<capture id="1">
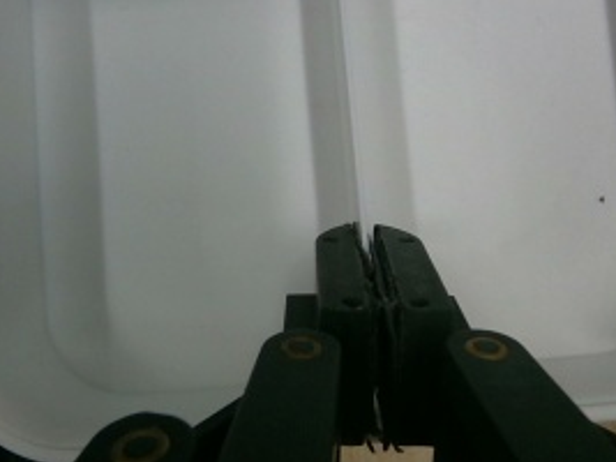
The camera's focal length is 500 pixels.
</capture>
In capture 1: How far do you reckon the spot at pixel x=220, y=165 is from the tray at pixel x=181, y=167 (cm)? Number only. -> 1.5
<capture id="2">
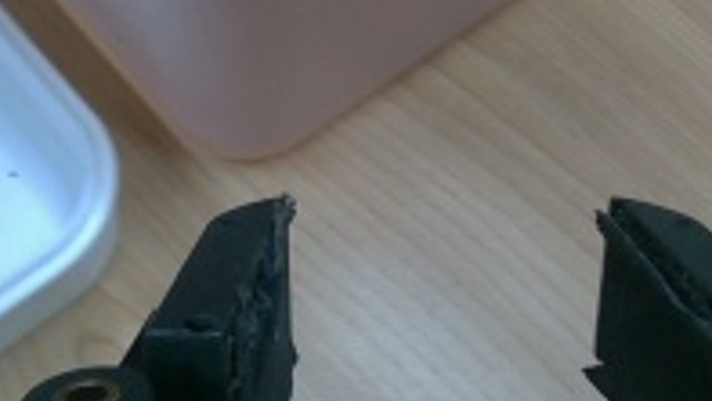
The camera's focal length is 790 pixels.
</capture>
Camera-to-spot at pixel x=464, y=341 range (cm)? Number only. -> 18.6
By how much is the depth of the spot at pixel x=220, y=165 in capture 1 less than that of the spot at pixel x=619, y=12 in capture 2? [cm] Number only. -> 3.5
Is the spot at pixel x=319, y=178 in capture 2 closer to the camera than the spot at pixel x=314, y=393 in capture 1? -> no
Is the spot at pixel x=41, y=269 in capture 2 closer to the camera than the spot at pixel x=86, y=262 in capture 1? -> yes
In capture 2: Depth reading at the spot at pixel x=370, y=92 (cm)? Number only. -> 20.8
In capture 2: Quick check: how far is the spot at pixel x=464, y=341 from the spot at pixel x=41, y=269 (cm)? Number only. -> 9.7
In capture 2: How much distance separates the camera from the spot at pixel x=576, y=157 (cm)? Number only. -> 20.9
